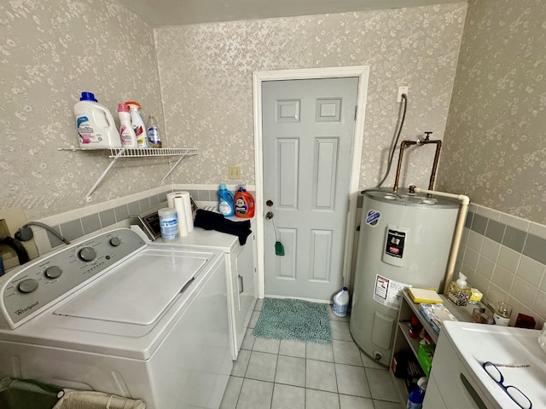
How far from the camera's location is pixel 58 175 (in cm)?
108

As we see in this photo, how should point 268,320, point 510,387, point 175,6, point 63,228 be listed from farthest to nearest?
point 268,320 > point 175,6 > point 63,228 > point 510,387

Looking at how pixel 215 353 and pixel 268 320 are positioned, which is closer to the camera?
pixel 215 353

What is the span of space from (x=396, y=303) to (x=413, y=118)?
1342 millimetres

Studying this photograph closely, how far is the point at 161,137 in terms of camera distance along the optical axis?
6.14ft

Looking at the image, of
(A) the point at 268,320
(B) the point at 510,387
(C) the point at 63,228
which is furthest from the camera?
(A) the point at 268,320

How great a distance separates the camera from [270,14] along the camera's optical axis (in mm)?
1576

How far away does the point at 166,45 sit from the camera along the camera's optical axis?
175cm

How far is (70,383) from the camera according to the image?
70cm

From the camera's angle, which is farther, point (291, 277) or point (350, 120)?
point (291, 277)

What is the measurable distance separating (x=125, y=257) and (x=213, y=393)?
87cm

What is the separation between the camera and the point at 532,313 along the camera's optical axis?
3.11 ft

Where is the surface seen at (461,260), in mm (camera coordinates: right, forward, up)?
(1222, 1395, -361)

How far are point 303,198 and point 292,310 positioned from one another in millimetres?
1073

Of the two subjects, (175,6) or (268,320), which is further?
(268,320)

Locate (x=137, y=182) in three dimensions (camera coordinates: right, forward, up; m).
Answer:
(-1.00, 1.59, 0.16)

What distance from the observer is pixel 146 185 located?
5.53ft

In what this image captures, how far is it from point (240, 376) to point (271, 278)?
84 cm

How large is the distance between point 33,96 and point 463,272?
2507mm

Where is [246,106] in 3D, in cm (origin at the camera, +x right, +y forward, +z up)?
(-22, 179, 82)

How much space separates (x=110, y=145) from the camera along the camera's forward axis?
1.09 metres

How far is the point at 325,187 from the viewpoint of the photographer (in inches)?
73.9

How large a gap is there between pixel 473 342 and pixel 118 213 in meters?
1.91
